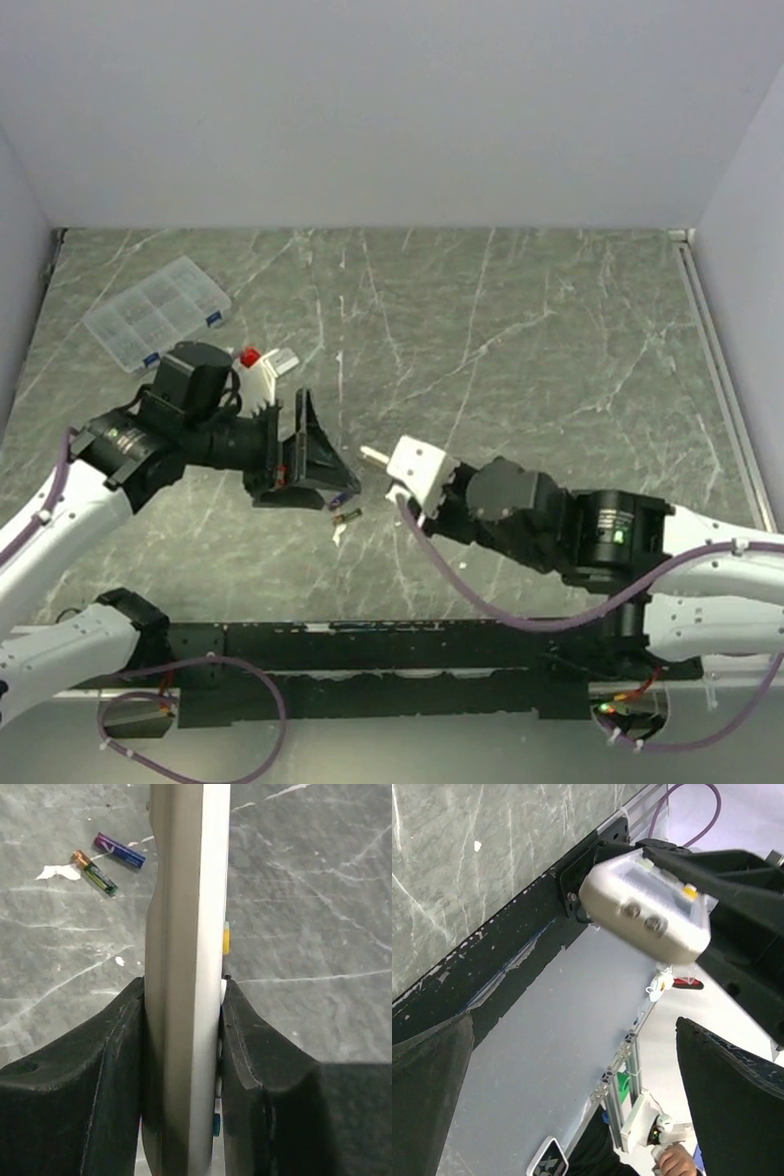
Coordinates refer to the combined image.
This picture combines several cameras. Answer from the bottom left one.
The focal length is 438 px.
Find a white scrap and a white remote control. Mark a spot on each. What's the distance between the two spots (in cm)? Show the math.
White scrap: at (58, 873), depth ≈ 34.0 cm
White remote control: at (189, 893), depth ≈ 10.6 cm
Offset across the image ≈ 11.4 cm
Depth offset = 34.0 − 10.6 = 23.4 cm
Straight-line distance = √(offset across the image² + depth offset²) = √(11.4² + 23.4²) = 26.0 cm
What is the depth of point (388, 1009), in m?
0.443
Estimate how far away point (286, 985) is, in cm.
40.1
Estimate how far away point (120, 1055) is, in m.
0.089
